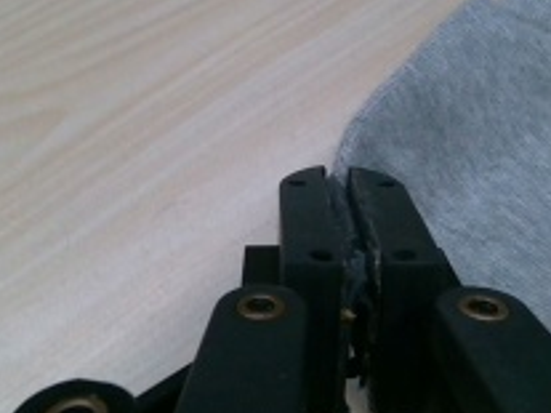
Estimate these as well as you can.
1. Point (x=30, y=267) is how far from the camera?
18.0 centimeters.
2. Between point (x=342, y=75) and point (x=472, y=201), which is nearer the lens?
Point (x=472, y=201).
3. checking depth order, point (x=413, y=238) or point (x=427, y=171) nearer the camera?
Point (x=413, y=238).
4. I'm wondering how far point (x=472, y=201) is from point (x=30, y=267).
13.1 centimeters.
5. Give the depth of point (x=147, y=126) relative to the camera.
20.5 centimeters.
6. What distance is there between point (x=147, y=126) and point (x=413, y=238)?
14.2 centimeters.
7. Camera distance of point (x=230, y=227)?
18.3 centimeters.
